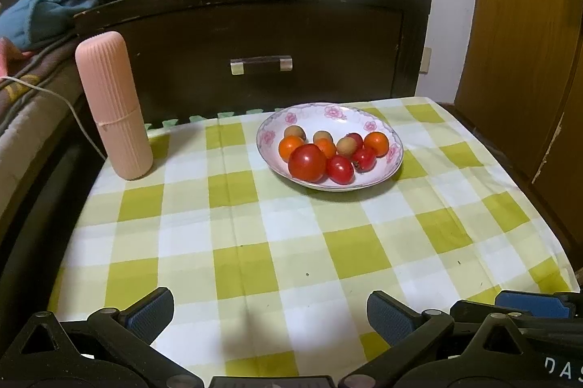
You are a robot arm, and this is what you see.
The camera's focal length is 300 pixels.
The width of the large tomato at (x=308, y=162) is 4.0 centimeters.
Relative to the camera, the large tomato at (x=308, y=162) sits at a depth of 31.0 centimeters.
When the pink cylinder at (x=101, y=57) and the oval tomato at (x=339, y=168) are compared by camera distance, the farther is the oval tomato.
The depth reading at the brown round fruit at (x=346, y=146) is 33.4 centimeters.
